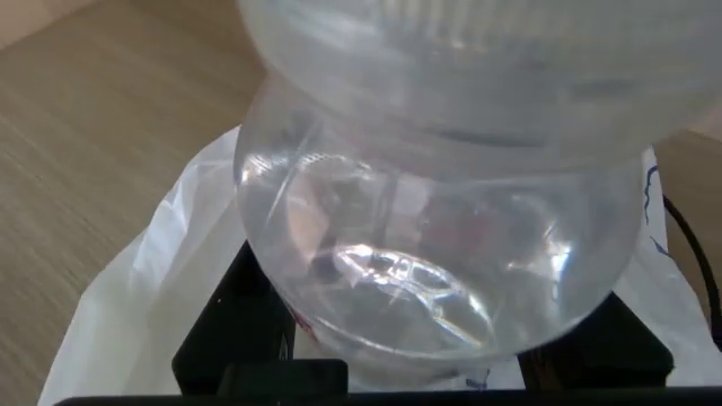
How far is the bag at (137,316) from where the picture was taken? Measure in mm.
about 197 mm
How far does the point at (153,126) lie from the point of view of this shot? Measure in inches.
about 14.0 in
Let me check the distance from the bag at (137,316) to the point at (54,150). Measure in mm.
about 240 mm
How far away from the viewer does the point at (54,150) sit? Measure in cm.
about 33.6 cm
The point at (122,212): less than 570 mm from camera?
yes
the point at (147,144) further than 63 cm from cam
no
